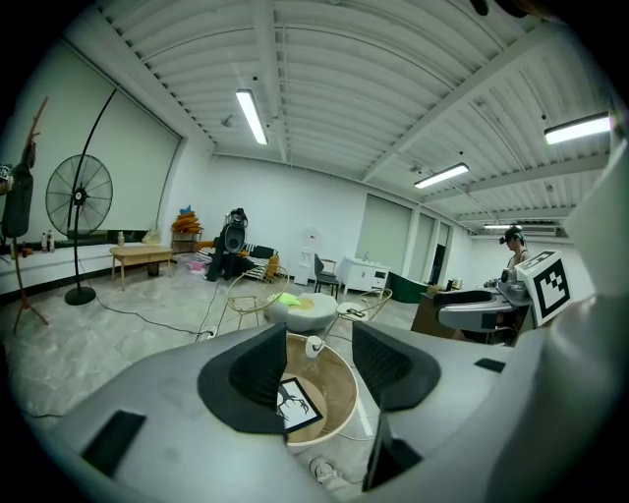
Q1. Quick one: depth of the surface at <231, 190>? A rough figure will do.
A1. 3.0 meters

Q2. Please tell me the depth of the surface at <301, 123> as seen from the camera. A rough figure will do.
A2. 1.9 meters

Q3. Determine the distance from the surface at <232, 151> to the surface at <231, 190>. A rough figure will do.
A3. 0.9 meters

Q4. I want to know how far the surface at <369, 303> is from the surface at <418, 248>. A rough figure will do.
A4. 2.5 meters

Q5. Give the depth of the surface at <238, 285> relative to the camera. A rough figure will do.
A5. 2.3 meters

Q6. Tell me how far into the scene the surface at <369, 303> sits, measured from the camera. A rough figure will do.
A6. 2.8 meters

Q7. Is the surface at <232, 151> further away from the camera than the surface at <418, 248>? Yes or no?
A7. no

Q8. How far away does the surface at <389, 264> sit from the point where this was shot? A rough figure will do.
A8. 3.8 meters

